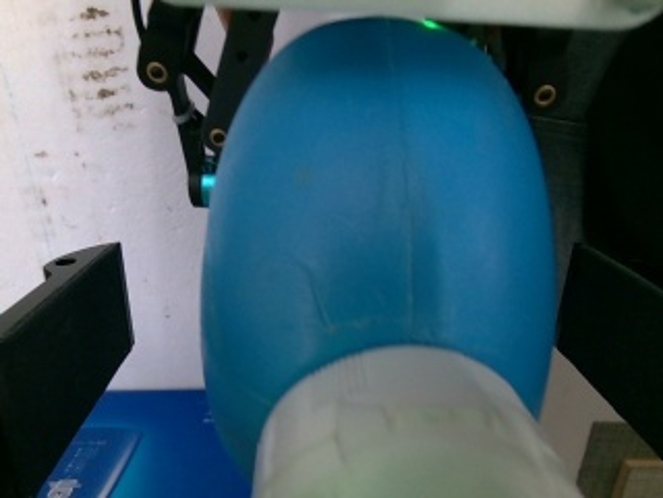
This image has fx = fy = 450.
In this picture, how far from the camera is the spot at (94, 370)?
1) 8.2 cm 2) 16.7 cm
1)
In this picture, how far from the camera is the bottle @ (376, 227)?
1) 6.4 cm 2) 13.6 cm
1)
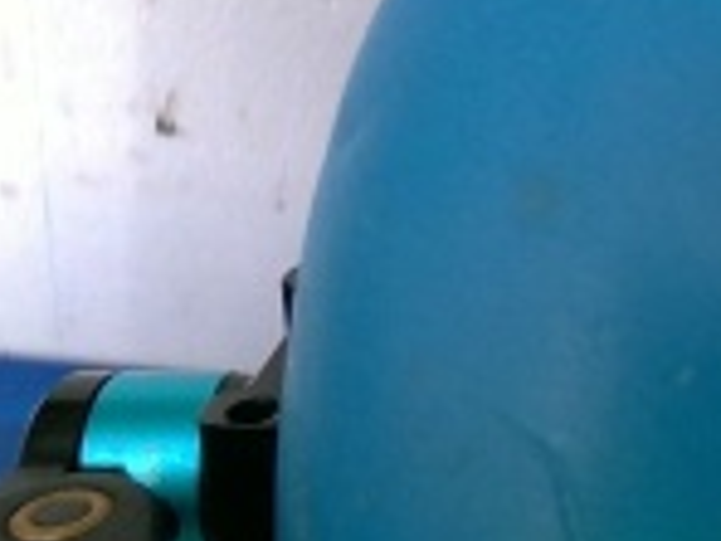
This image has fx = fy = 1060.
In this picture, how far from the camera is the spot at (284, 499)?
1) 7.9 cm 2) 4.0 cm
1)
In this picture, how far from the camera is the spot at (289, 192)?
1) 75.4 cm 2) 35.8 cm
2)
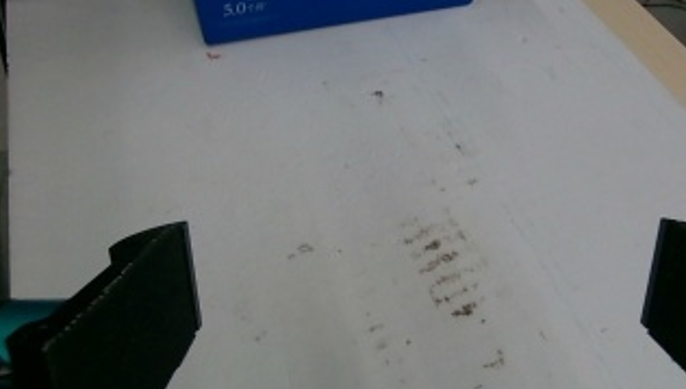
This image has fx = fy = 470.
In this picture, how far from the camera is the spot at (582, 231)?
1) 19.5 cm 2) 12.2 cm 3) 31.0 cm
3)
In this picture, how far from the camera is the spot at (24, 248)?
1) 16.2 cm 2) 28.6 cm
2)
